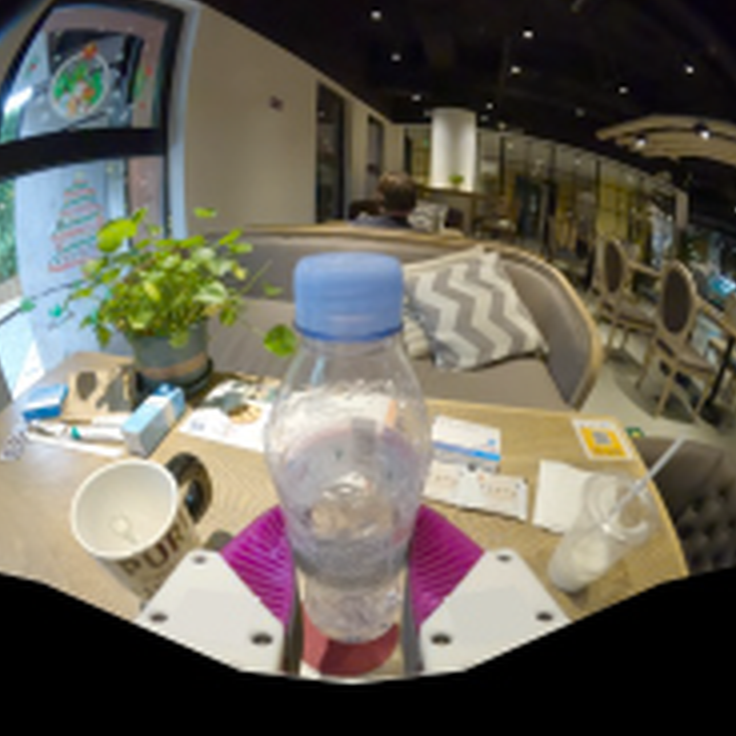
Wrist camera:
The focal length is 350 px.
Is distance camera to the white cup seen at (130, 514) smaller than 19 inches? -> yes
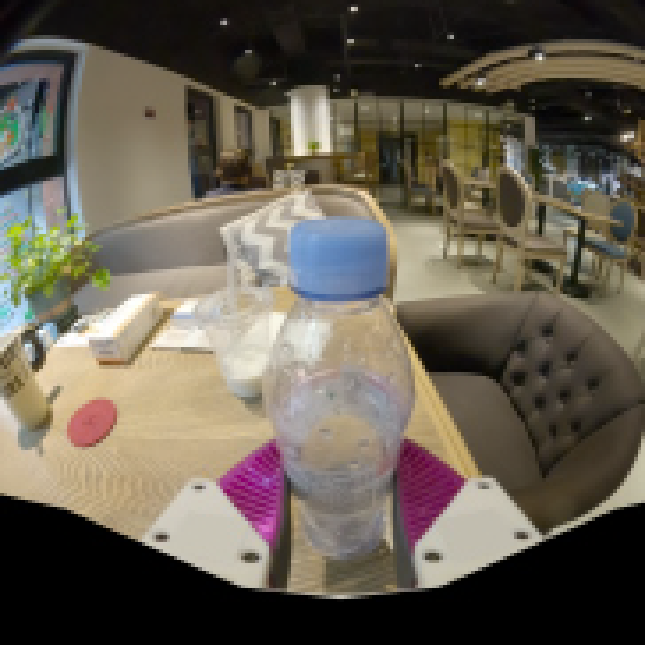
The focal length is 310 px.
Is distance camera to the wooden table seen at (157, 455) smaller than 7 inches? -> no
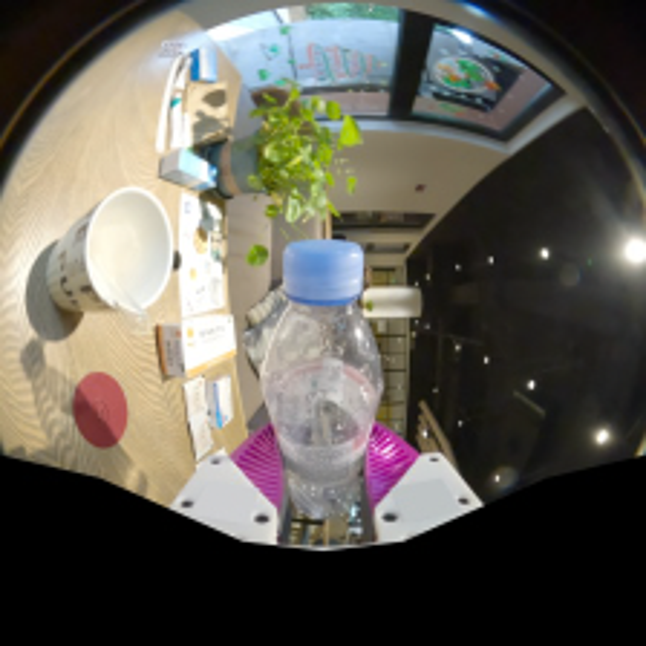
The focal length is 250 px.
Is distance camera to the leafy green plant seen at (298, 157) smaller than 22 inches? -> yes
